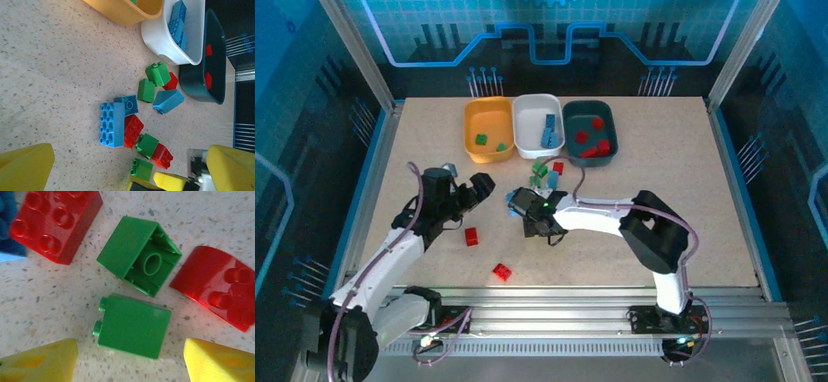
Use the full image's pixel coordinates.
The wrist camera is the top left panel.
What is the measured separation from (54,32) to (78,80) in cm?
7.0

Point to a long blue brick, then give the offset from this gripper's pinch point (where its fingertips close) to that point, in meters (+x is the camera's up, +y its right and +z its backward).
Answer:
(112, 124), offset (-0.007, -0.022, -0.128)

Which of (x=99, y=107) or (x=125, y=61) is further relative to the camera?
(x=125, y=61)

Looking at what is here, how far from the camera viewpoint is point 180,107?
39.9 cm

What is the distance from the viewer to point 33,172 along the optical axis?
0.08 meters

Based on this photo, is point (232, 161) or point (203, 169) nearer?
point (232, 161)

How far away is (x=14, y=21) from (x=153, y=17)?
184 millimetres

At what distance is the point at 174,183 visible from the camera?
26.4cm

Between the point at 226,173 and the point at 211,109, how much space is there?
52.8cm

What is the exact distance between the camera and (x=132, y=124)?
0.26m

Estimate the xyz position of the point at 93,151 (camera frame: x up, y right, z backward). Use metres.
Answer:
(-0.083, -0.050, -0.228)

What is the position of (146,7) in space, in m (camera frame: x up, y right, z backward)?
(0.160, 0.035, -0.280)

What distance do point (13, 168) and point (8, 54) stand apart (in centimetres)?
15.3

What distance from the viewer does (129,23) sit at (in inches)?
10.44

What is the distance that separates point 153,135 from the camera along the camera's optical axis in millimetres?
320

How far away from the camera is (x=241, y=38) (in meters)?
0.60

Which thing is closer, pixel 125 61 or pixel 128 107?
pixel 128 107

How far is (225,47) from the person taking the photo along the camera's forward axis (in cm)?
48.0
